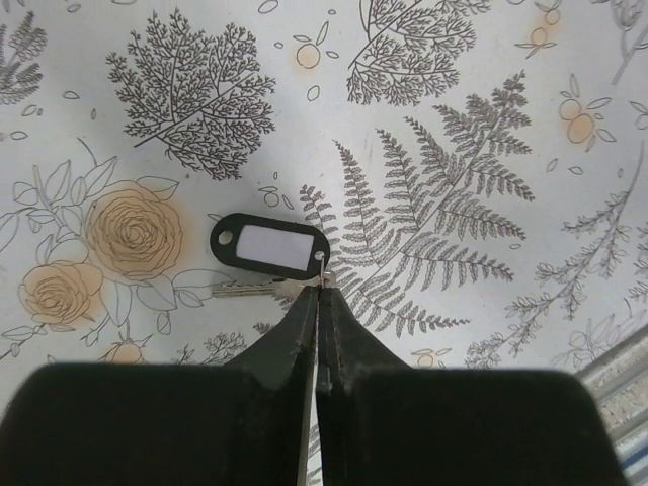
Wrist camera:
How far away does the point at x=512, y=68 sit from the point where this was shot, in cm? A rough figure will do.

Somewhere near 16 centimetres.

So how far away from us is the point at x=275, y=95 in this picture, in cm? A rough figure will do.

Roughly 15 centimetres.

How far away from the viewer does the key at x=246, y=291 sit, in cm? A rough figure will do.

The camera is 17 centimetres from the key at x=246, y=291.

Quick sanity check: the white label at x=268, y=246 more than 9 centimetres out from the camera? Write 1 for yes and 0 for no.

1

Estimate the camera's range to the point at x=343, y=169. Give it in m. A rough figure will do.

The point at x=343, y=169 sits about 0.16 metres away.

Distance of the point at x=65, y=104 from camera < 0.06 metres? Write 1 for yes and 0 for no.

0

